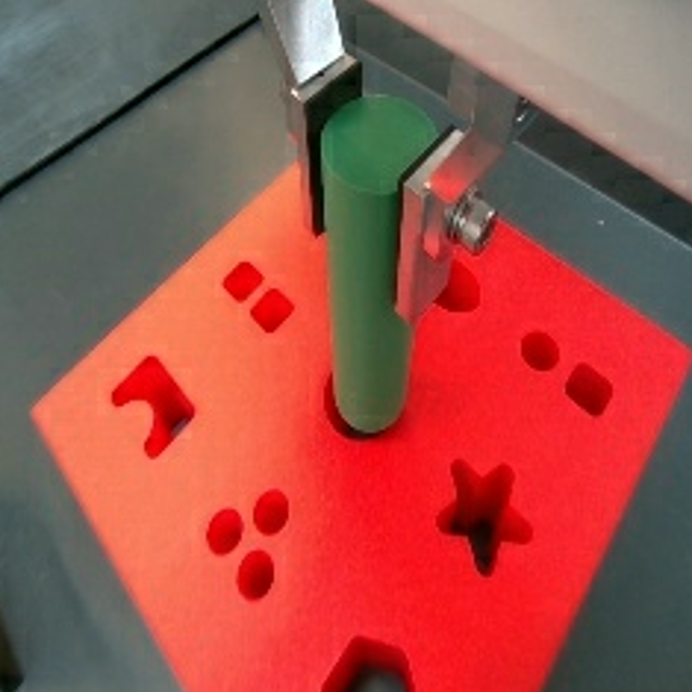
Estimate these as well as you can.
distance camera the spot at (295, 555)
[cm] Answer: 18.4 cm
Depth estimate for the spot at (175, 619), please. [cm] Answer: 17.6 cm
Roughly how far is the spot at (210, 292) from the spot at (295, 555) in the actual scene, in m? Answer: 0.120 m
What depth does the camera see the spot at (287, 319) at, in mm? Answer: 239 mm
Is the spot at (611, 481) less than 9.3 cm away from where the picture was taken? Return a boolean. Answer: False
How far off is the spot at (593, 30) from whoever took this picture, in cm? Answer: 6.6 cm
